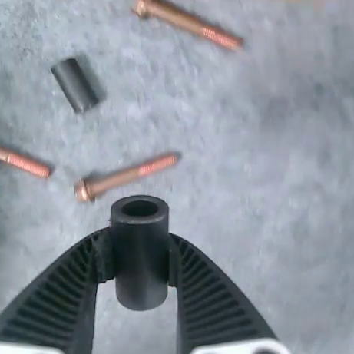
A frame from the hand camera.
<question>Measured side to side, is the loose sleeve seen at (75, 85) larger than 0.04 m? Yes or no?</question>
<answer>No.</answer>
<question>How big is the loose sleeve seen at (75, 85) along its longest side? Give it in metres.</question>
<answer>0.033</answer>
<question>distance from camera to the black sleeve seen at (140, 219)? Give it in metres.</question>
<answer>0.115</answer>
